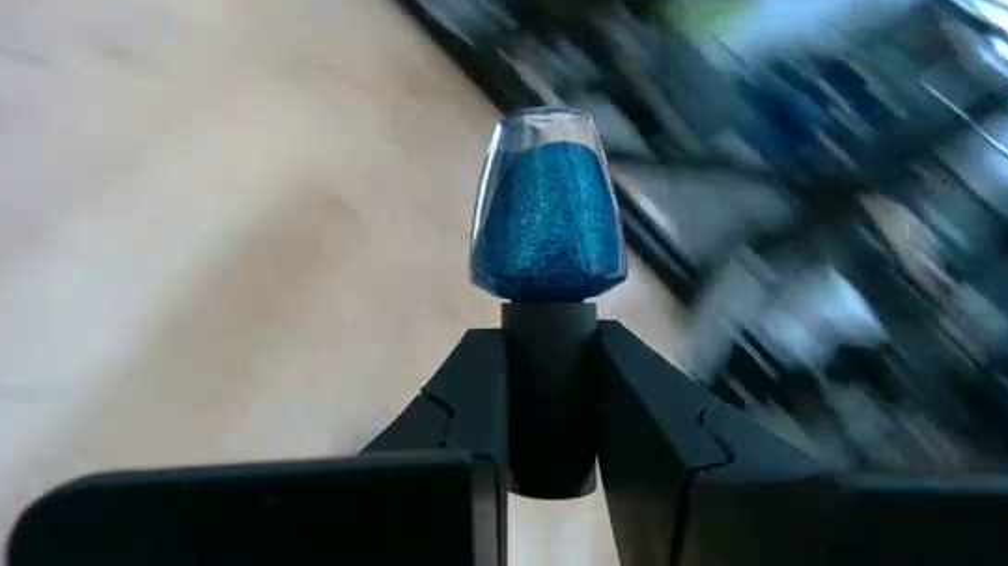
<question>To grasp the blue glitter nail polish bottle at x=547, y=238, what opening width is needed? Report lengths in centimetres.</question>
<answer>2 centimeters</answer>
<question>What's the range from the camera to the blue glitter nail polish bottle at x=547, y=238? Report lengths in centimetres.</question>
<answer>9 centimeters</answer>
